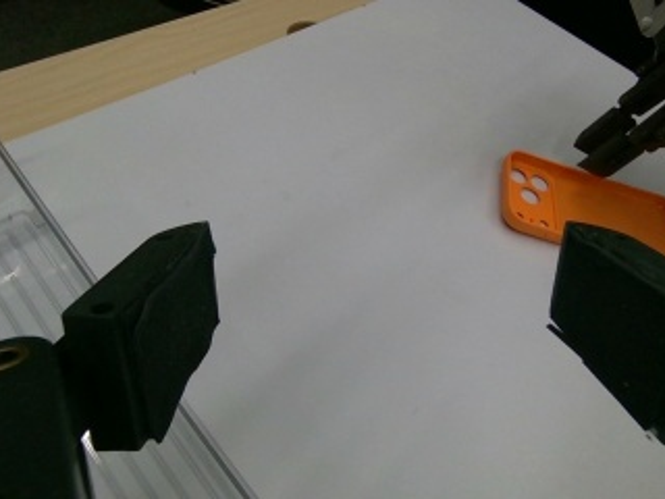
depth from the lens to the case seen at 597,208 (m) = 0.347
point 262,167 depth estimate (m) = 0.323
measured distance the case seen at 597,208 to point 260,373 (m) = 0.287
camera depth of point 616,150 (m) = 0.317
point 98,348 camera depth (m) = 0.068
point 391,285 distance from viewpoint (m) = 0.284
